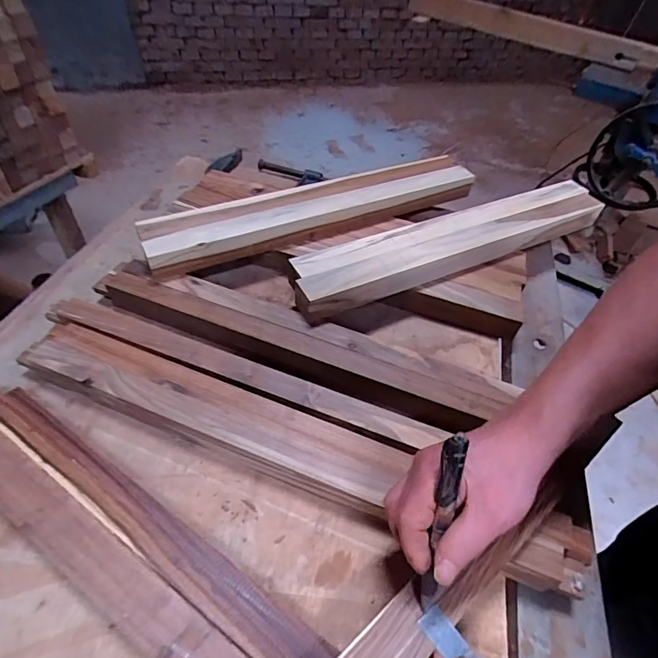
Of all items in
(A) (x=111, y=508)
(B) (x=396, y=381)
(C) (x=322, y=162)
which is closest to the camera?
(A) (x=111, y=508)

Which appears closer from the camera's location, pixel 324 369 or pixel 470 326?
pixel 324 369

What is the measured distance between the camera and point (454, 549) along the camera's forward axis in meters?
0.276

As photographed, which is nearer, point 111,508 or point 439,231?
point 111,508

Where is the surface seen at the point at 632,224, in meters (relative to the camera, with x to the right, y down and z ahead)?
(1.345, -0.462, 1.874)

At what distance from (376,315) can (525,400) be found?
307 mm

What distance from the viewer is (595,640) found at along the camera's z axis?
14.72 inches

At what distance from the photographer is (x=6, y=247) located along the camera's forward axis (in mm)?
1545

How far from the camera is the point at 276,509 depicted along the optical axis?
0.414 meters

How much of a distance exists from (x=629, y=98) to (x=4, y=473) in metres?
1.810

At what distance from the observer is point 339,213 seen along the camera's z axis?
63.3 centimetres

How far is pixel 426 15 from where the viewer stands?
1.710 m

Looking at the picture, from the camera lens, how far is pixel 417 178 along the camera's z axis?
70.6cm

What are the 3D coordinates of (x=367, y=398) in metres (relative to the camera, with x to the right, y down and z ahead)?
(0.046, 0.083, 0.501)

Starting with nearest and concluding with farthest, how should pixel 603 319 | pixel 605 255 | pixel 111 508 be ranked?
pixel 603 319, pixel 111 508, pixel 605 255

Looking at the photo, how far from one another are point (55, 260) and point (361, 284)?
1.544 m

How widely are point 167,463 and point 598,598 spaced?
1.426ft

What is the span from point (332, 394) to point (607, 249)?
175.6 cm

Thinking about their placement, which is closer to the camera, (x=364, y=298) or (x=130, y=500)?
(x=130, y=500)

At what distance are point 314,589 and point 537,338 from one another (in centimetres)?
45.3

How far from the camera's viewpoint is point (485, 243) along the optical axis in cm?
60.3

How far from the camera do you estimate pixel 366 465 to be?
0.413m

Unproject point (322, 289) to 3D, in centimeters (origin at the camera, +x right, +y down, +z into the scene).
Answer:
(-0.8, -4.7, 51.1)
